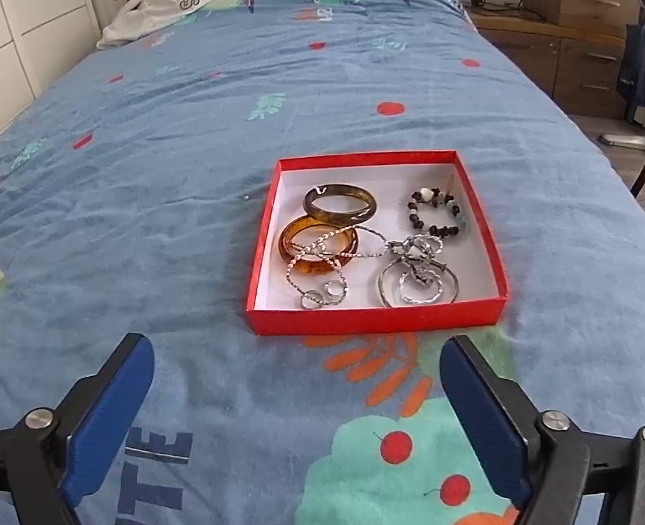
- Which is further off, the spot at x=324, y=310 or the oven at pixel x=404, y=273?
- I can't see the oven here.
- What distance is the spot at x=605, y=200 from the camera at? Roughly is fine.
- Around 15 in.
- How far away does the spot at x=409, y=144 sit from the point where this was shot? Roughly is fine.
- Around 19 in.
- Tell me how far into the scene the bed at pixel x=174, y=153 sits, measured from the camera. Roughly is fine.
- Around 21 in.
